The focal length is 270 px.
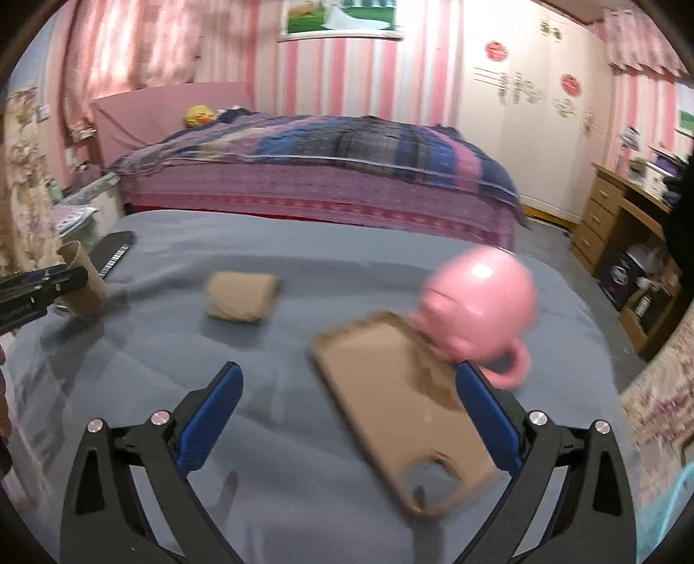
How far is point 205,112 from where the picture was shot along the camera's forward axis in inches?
65.77

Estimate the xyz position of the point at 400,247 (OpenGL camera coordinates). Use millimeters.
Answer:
(56, 40, -278)

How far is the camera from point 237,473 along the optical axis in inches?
4.46

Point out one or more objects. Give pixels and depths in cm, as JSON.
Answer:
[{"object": "pink mug", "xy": [477, 304], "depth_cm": 15.1}, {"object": "brown phone case", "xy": [404, 404], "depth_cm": 15.4}]

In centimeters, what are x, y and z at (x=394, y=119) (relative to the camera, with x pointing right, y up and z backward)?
(48.5, 169.2, -233.7)

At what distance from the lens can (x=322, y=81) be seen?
220.9 centimetres

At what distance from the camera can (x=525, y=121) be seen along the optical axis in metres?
1.532

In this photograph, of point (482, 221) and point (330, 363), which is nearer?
point (330, 363)

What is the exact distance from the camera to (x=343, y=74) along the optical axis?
2.131 metres

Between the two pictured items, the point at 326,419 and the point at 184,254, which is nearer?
the point at 326,419

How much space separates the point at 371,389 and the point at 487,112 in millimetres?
2326

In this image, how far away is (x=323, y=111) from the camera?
242.1 cm

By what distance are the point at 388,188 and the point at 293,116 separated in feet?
7.368

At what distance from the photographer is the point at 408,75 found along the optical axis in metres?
2.013

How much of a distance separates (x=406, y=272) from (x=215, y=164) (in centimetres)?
105.4

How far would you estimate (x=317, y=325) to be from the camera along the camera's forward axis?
20.6 centimetres

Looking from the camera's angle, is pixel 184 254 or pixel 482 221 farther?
pixel 482 221

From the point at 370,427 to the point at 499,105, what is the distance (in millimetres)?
2396
